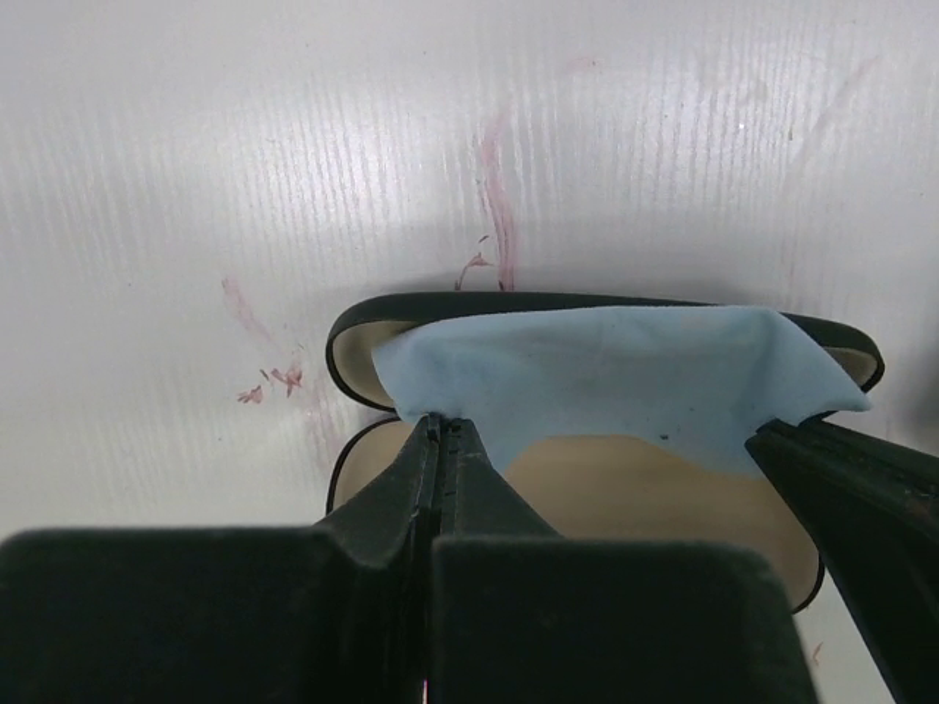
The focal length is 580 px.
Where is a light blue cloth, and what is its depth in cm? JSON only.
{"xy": [685, 380], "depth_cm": 15.5}
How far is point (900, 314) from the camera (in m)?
0.197
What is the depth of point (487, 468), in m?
0.105
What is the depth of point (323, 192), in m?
0.183
